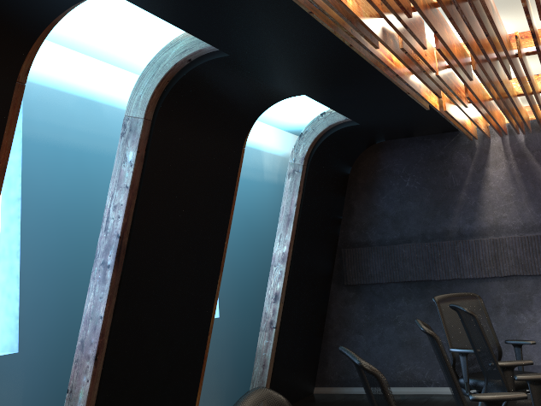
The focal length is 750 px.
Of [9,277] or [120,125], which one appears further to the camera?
[120,125]

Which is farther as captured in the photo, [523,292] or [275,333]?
[523,292]

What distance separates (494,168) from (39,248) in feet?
18.4

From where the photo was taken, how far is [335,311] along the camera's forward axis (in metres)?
9.94

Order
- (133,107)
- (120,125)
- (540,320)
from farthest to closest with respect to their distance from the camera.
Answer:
(540,320), (120,125), (133,107)

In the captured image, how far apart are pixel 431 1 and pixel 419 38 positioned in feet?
0.96

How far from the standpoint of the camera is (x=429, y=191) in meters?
9.54

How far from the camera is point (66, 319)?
20.8 feet

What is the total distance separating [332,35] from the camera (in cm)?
498

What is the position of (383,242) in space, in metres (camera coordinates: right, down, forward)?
(1.43, 0.48, 9.74)

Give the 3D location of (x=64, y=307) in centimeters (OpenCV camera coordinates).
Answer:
(-168, 84, 632)

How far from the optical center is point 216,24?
458 centimetres

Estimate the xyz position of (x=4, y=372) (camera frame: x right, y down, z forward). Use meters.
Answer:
(-1.92, 1.20, 5.65)

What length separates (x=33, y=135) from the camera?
606 centimetres

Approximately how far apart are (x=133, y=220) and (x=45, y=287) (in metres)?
1.13

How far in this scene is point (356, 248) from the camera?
9.85 meters

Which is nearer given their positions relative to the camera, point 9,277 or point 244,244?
point 9,277

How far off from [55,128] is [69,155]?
279mm

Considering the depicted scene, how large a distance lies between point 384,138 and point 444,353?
6058mm

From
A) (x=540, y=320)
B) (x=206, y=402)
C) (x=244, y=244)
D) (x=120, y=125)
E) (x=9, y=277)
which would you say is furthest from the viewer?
(x=244, y=244)

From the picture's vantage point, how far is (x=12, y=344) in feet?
19.1

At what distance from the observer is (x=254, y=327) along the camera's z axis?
9.69m

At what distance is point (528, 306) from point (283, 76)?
472 centimetres
